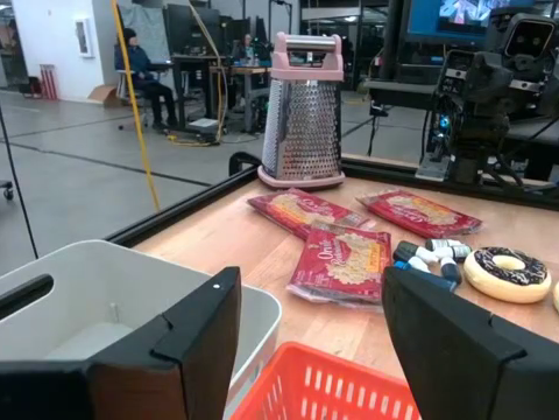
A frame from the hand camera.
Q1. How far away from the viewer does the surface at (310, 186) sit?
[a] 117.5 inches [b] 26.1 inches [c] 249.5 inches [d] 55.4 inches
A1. [b]

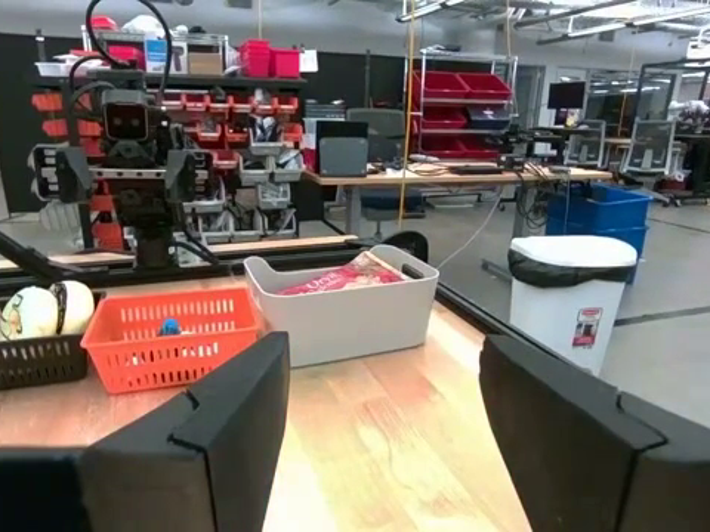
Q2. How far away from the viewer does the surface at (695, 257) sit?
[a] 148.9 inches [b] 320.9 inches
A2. [a]

